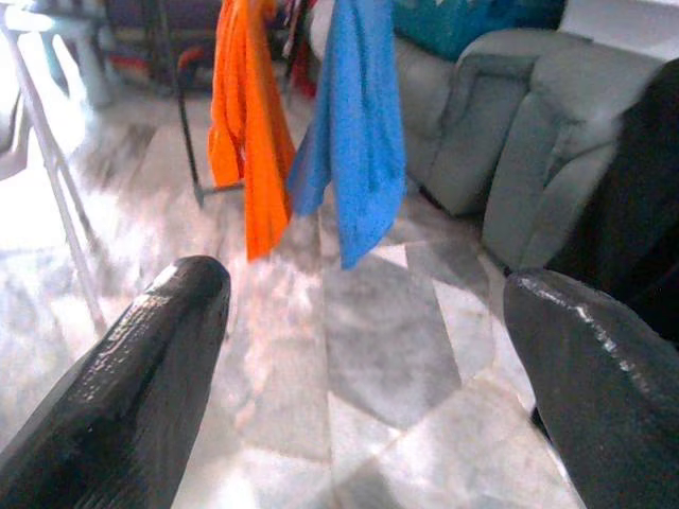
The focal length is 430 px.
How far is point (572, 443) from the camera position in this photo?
0.077 metres

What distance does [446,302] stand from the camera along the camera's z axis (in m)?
1.071

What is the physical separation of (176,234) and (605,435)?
115.2 centimetres

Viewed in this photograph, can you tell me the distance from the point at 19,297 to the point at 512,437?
106.0 centimetres

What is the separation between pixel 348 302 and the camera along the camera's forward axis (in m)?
1.029

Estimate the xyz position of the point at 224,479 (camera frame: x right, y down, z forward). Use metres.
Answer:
(-0.196, 0.374, 0.717)

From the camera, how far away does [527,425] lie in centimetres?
85.7

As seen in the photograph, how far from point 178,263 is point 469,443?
0.854 meters

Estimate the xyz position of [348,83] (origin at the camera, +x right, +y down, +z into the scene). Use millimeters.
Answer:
(11, -290, 721)

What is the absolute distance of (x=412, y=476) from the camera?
30.00 inches

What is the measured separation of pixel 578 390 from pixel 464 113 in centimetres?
113.8

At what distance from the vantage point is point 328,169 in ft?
2.844

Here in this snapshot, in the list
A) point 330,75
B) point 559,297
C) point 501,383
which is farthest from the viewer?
point 501,383

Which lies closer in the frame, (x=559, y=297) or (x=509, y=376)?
(x=559, y=297)

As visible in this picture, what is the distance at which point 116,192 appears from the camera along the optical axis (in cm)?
121.4

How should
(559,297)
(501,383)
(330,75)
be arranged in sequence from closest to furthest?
(559,297) → (330,75) → (501,383)

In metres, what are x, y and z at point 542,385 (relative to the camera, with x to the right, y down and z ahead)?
(0.040, 0.026, 0.086)

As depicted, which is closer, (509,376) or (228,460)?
(228,460)

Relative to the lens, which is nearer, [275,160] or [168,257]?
[275,160]

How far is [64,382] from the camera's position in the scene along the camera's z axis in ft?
0.202

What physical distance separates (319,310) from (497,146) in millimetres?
587

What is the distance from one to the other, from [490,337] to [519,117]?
50.9 cm

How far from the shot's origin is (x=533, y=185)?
0.950 meters
